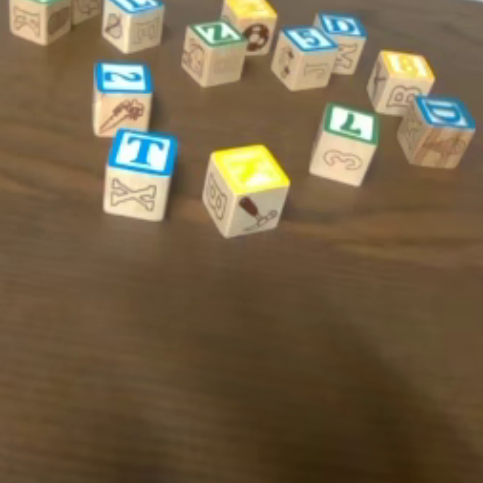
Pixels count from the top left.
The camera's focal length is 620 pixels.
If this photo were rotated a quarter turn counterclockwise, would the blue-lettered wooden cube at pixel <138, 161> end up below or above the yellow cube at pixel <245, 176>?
below
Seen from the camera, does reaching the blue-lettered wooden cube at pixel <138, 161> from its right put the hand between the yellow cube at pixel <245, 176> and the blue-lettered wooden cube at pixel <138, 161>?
yes
